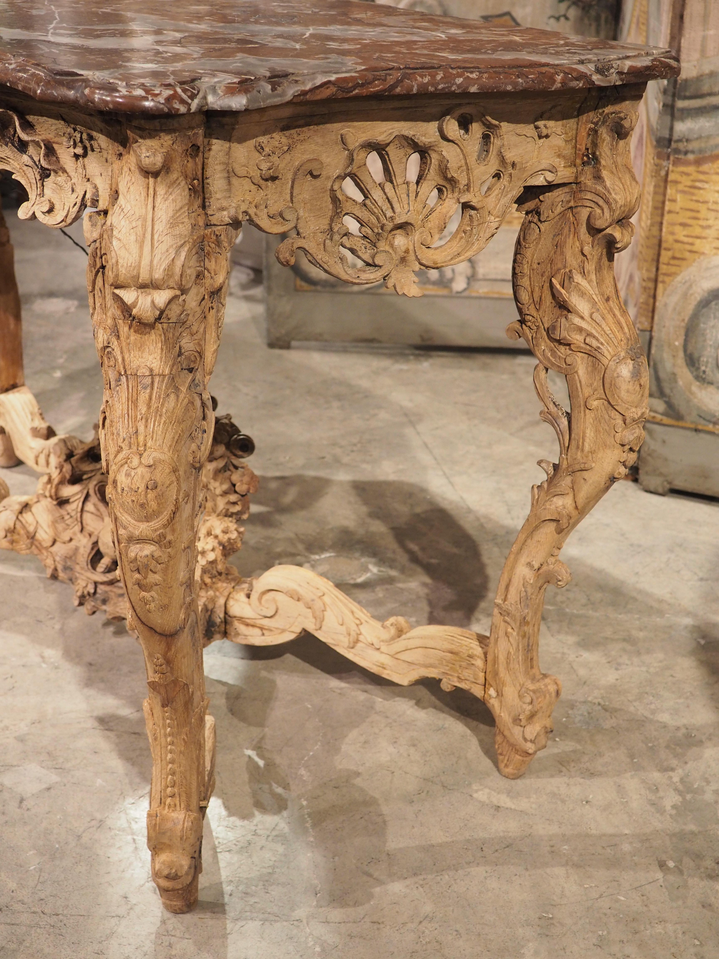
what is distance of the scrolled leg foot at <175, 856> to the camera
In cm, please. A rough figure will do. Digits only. 173
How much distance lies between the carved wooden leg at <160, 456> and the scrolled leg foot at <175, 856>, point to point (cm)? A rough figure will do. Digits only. 46
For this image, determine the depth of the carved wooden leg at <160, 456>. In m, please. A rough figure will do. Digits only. 1.55
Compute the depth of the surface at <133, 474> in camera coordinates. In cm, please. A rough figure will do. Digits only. 155
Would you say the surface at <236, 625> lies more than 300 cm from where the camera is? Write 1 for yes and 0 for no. 0
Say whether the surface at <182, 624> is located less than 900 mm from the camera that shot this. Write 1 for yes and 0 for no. 0
